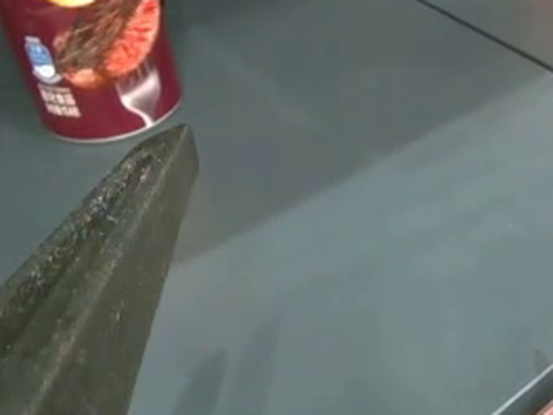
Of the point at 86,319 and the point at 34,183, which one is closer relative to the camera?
the point at 86,319

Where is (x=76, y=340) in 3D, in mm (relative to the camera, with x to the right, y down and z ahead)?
(-23, 16, 86)

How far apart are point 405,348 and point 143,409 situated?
3.27 inches

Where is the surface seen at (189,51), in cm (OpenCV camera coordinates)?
(-4.3, -7.9, 36.2)

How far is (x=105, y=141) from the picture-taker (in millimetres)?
322

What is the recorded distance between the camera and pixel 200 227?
0.899 feet

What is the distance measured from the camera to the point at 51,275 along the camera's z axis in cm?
9.4

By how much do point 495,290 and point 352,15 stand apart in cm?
20.0

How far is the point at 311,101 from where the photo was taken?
32.5cm

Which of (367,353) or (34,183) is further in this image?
(34,183)

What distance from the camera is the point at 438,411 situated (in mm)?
205

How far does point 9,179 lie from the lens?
0.31m

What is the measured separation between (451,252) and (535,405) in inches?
2.59

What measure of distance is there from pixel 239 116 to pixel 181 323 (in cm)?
11.4

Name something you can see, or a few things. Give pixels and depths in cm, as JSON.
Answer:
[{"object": "bare shelf board", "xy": [432, 183], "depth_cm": 27.6}]

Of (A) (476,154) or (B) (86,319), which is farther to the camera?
(A) (476,154)

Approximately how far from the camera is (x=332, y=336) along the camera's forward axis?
0.23 metres

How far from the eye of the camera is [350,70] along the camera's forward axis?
341 mm
